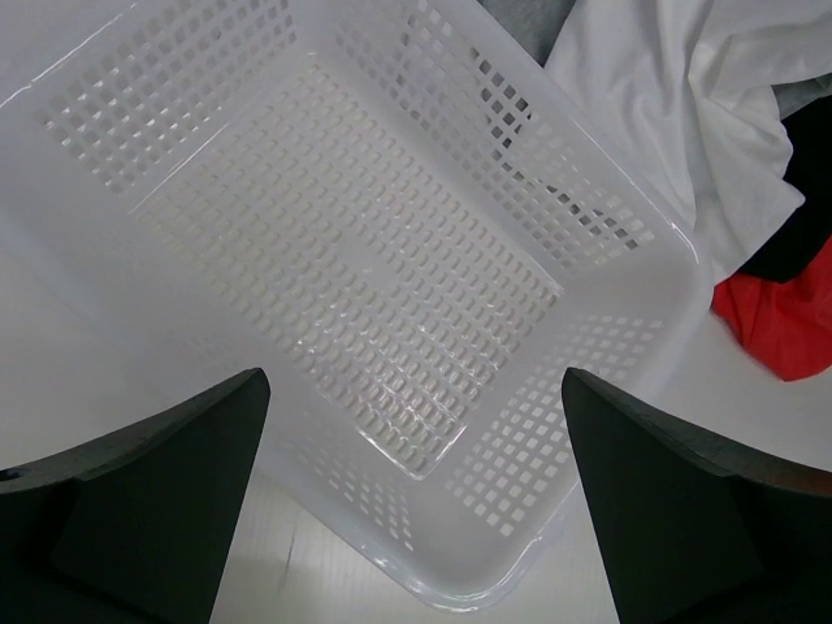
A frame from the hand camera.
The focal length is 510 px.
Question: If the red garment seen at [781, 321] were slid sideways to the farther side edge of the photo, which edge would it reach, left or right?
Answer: Left.

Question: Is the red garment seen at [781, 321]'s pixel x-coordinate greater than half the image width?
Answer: Yes.

